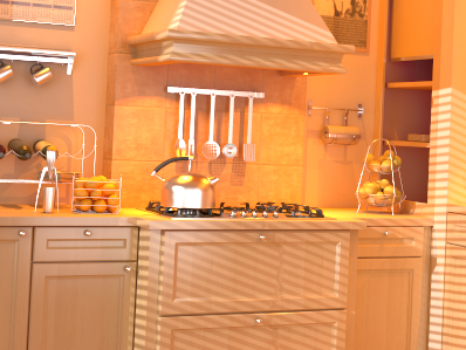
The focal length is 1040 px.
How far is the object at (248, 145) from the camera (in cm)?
508.3
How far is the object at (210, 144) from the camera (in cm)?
499.7
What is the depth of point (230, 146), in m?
5.04
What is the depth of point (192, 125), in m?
4.95
